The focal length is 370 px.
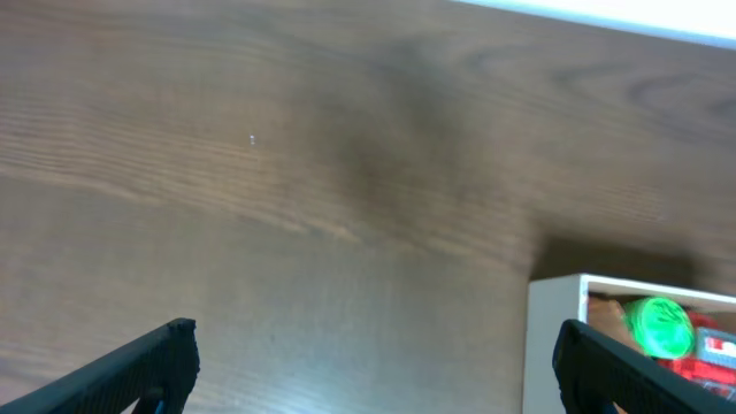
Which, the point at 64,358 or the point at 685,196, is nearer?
the point at 64,358

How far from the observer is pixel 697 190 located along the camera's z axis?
43.2 centimetres

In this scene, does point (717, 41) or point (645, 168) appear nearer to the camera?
point (645, 168)

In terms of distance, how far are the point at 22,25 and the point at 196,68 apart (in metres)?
0.227

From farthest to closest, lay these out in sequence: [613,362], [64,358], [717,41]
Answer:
[717,41], [64,358], [613,362]

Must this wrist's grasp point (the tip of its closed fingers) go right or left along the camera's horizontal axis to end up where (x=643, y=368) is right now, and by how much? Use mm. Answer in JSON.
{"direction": "right", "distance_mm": 50}

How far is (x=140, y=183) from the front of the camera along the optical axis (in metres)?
0.411

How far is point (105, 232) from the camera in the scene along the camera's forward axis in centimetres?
39.5

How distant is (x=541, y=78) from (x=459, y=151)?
0.486ft

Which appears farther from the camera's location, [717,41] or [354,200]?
[717,41]

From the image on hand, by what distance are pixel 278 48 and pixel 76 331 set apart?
1.248 ft

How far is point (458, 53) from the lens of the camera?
469mm

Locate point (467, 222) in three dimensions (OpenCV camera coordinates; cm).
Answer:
(10.6, 1.6, 41.2)

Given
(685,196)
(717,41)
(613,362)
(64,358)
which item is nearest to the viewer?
(613,362)

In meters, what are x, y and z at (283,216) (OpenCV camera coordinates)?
(-0.095, 0.009, 0.407)

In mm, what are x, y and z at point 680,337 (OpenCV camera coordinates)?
(267, 112, 319)

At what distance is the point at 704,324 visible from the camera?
34.3 cm

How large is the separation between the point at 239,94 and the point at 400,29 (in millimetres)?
218

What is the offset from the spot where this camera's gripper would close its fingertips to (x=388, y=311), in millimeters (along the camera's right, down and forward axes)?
(18, 72, 289)

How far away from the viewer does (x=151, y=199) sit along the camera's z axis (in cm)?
40.7

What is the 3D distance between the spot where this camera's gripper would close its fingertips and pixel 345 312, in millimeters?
298

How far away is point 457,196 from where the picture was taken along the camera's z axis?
1.378 feet

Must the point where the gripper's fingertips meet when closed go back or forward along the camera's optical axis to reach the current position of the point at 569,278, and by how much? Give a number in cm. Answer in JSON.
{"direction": "forward", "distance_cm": 22.4}

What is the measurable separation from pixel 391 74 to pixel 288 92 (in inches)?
5.03

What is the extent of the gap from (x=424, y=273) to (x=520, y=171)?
6.43 inches

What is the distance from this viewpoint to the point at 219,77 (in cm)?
45.0

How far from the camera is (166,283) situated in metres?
0.384
